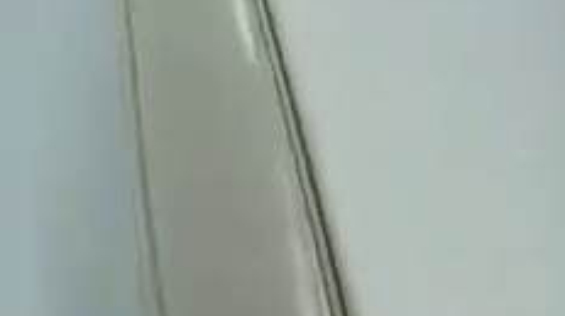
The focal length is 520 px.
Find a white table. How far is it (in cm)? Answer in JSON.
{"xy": [478, 57], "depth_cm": 16.9}
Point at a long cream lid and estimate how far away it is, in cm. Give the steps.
Pixel: (253, 265)
Opposite edges: (154, 300), (330, 258)
Size in pixels = sqrt((330 - 154)^2 + (300 - 258)^2) = 181 px
True size: about 5.3 cm
Distance = focal length * true size / size in pixels = 520 * 5.3 / 181 = 15.2 cm
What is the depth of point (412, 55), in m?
0.171
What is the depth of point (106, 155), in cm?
16.6
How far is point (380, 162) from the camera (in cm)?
15.9
